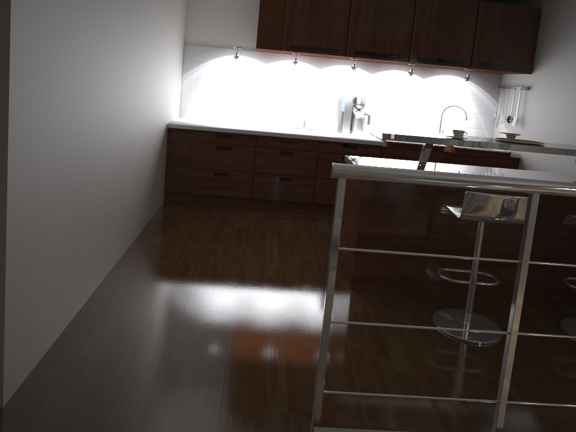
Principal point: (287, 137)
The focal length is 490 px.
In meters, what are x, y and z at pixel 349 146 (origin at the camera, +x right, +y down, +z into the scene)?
(0.61, 0.09, 4.86)

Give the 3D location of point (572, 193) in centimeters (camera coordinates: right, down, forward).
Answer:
(109, 22, 189)

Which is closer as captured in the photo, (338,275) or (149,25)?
(338,275)

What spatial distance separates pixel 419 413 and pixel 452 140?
1518mm

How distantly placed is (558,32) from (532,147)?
201cm

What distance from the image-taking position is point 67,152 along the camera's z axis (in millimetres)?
2316

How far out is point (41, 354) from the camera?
2220 millimetres

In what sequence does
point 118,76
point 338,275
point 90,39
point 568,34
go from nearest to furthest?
point 90,39
point 118,76
point 338,275
point 568,34

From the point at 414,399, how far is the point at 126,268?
1986 mm

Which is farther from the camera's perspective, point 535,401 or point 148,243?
point 148,243

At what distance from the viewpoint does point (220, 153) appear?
15.7 feet

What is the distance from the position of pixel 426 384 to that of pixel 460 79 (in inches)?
151

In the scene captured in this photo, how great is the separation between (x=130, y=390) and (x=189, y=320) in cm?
62

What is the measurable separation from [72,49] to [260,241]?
7.50ft

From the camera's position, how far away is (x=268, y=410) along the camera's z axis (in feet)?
6.60

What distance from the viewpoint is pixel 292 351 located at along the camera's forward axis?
8.08ft

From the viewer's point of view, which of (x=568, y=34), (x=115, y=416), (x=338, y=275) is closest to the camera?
(x=115, y=416)

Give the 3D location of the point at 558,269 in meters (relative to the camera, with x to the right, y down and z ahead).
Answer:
(1.81, 0.88, 3.30)

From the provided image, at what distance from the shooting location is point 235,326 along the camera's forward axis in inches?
104

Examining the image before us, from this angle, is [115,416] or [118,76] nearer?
[115,416]

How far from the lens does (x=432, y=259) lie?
10.7ft

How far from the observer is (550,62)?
454 cm

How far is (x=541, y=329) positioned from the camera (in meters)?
2.93
